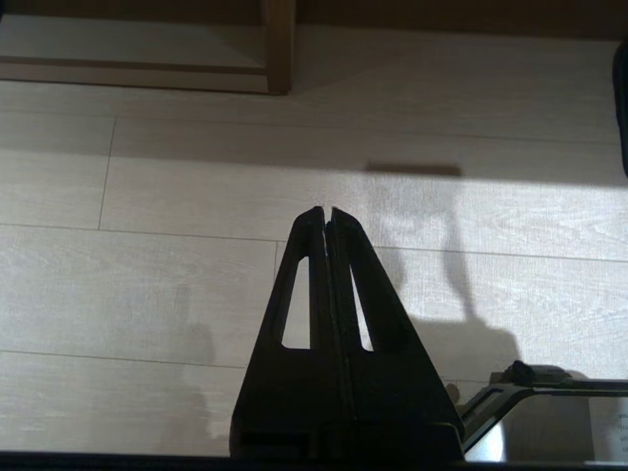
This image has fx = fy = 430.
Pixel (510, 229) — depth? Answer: It's roughly 71.0cm from the lens.
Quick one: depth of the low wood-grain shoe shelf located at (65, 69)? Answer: The depth is 68.2cm.
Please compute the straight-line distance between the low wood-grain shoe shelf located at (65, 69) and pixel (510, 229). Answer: My estimate is 78.0cm.
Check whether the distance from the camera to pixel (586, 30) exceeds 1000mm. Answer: No.
